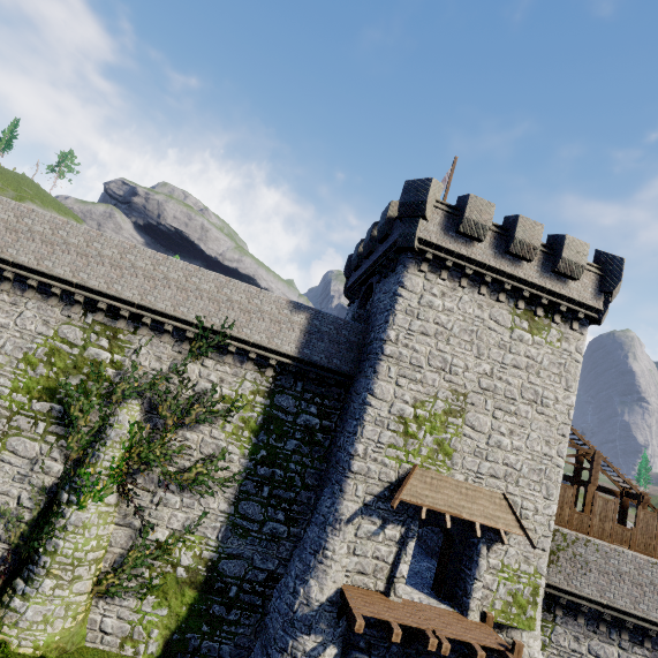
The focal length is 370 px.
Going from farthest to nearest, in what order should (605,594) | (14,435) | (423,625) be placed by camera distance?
(605,594)
(14,435)
(423,625)

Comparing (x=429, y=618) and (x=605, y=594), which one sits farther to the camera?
(x=605, y=594)

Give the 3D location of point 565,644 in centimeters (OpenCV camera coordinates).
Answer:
(1120, 1498, 1768)

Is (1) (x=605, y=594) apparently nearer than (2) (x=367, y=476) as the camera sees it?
No

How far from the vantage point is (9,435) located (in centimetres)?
1507

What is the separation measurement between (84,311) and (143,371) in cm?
375

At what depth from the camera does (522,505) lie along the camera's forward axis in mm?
16140

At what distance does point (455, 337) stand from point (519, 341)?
10.5 feet

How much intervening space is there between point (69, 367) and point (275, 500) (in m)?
10.9

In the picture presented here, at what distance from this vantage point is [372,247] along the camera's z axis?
21.2 meters

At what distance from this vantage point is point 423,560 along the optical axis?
65.1ft

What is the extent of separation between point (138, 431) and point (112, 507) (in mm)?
3220

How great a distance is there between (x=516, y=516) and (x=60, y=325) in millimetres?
21233

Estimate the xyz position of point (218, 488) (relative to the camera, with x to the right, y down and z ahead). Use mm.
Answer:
(-4978, 7161, 16446)

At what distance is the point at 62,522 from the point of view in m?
14.2

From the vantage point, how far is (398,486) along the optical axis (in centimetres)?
1484

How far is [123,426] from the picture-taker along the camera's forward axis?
15535 millimetres

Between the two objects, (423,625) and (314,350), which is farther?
(314,350)

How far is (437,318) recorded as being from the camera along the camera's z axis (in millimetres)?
16574

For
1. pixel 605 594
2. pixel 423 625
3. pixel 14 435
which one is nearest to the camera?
pixel 423 625

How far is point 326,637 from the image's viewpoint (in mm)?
13352

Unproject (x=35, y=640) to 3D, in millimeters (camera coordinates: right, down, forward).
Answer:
(-10768, 11407, 13209)

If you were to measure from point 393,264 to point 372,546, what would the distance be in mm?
12173
